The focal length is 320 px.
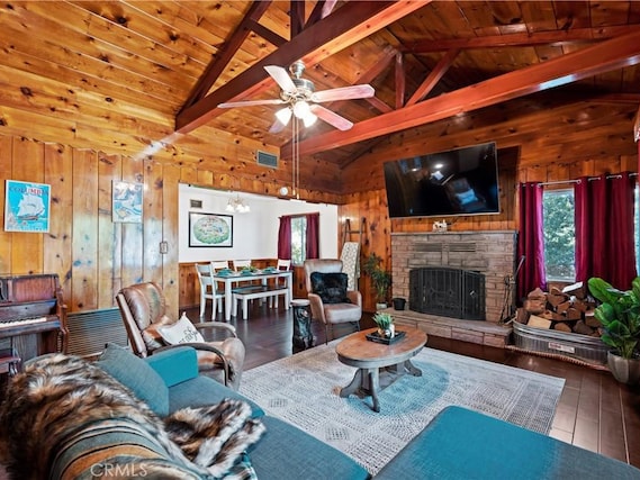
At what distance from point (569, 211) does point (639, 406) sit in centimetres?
252

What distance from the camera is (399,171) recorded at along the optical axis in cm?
521

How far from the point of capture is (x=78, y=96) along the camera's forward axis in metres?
3.29

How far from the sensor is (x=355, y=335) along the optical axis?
10.2ft

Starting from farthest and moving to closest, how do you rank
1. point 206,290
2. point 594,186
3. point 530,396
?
point 206,290 > point 594,186 > point 530,396

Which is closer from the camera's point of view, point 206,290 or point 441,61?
point 441,61

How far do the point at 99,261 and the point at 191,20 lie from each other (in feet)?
8.75

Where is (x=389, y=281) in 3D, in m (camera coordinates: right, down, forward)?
(1.24, 0.75, 5.90)

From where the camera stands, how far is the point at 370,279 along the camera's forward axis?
20.5 ft

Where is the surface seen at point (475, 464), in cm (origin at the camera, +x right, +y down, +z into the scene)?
(62, 90, 133)

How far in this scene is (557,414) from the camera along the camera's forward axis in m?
2.55

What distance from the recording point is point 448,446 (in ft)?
4.70

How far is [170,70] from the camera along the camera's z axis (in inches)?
136

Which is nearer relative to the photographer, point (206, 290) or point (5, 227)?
point (5, 227)

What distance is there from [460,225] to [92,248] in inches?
195

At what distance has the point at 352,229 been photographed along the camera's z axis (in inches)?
257

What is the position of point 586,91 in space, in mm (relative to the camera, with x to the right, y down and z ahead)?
(3218, -1797, 4079)

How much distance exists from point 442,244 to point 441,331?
1304 millimetres

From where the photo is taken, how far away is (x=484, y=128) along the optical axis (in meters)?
4.89

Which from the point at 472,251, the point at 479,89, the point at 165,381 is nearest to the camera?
the point at 165,381

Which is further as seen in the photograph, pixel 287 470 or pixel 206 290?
pixel 206 290

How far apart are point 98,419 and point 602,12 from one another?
13.1 feet

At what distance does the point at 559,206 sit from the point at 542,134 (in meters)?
0.99
